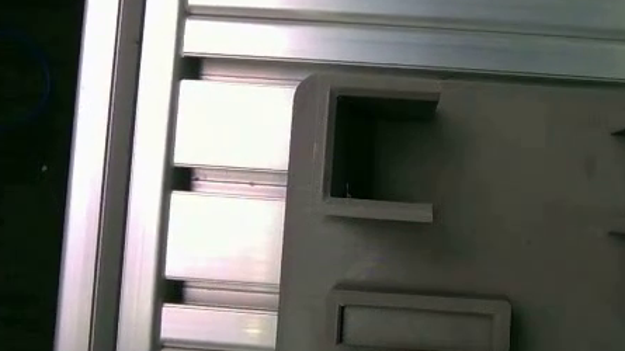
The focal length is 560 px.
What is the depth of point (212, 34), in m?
0.199
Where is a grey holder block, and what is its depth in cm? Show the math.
Position in the image: (400, 320)
Endpoints: (329, 314), (508, 328)
Apparent span = sqrt((508 - 329)^2 + (328 - 314)^2) = 180 px
Physical span ≈ 5.6 cm
Distance = focal length * physical span / apparent span = 560 * 5.6 / 180 = 17.4 cm
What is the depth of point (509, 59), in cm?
19.6
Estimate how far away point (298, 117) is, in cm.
19.3
